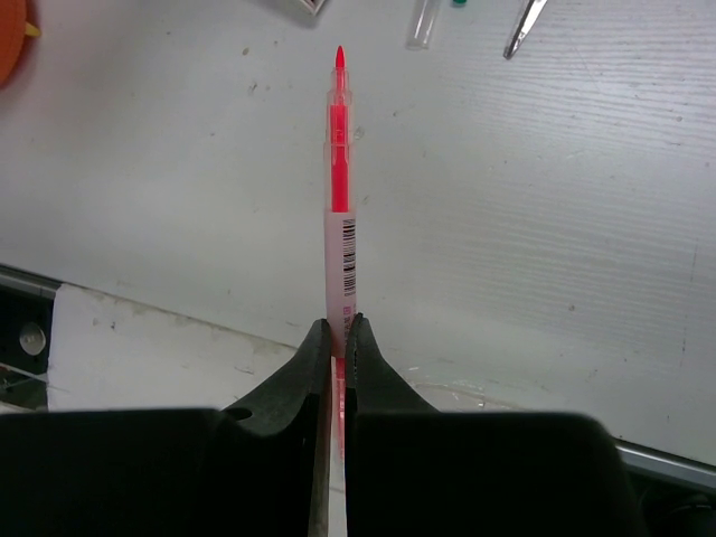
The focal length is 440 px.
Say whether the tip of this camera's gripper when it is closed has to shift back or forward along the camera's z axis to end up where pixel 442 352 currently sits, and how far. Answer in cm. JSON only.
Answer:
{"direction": "forward", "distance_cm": 15.0}

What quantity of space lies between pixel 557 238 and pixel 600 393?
100mm

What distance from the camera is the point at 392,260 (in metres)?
0.304

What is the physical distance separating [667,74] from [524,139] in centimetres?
8.4

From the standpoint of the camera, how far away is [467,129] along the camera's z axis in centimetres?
28.4

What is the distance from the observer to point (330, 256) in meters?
0.138

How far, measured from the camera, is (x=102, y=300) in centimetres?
37.5

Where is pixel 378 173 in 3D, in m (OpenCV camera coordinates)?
(0.013, -0.067, 0.302)

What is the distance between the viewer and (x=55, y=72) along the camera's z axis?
1.218ft

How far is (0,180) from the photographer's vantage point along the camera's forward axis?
0.397 meters

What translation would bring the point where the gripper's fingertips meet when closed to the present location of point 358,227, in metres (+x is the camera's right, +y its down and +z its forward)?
(0.004, -0.050, 0.160)

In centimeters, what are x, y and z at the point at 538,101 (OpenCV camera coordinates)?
(11.0, -10.5, 27.1)

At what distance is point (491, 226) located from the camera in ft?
0.933

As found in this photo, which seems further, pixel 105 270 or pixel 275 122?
pixel 105 270

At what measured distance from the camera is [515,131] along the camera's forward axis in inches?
10.87

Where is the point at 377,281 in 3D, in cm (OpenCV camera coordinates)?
(1.2, 0.7, 30.8)

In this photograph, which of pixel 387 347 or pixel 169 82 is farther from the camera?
pixel 169 82

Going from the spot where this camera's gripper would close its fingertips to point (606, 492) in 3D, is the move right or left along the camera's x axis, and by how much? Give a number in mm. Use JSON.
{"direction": "right", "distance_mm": 22}

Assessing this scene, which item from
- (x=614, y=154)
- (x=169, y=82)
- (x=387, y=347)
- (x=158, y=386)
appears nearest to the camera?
(x=614, y=154)

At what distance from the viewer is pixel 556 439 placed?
32mm

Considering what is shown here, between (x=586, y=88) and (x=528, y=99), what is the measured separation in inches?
1.31

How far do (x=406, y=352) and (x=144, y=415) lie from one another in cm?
28.0

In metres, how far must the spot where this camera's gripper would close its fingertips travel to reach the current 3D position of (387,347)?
0.166

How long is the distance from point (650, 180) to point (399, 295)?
0.167m

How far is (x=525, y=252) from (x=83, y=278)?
359mm

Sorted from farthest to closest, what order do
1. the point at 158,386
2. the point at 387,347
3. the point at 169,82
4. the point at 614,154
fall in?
the point at 158,386
the point at 169,82
the point at 387,347
the point at 614,154

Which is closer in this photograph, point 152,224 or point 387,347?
point 387,347
